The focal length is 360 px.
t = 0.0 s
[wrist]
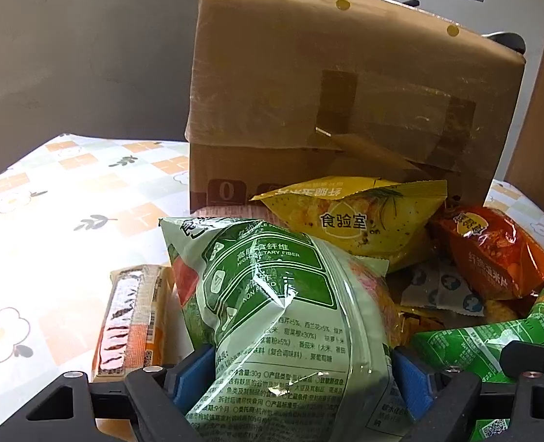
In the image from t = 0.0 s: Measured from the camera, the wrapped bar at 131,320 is 0.202 metres away.
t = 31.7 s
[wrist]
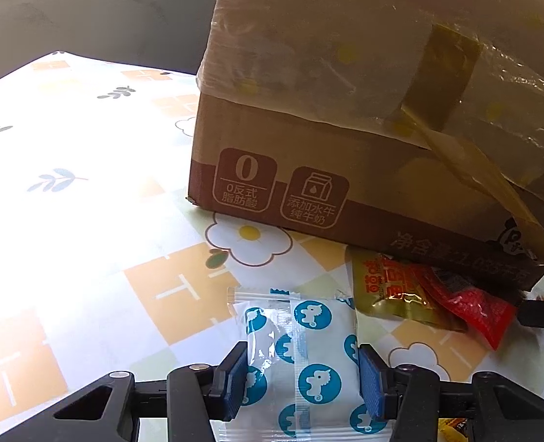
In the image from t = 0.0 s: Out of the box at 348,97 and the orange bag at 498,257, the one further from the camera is the box.
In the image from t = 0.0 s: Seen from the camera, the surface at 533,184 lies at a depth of 0.598 metres.
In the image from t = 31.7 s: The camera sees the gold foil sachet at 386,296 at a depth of 0.217 metres.
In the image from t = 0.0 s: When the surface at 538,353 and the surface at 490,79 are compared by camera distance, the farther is the surface at 490,79.
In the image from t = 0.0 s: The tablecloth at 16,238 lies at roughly 0.311 metres from the camera.
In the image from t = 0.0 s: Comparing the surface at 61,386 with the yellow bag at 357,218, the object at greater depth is the yellow bag at 357,218.
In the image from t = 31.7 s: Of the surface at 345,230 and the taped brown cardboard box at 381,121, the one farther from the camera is the surface at 345,230.
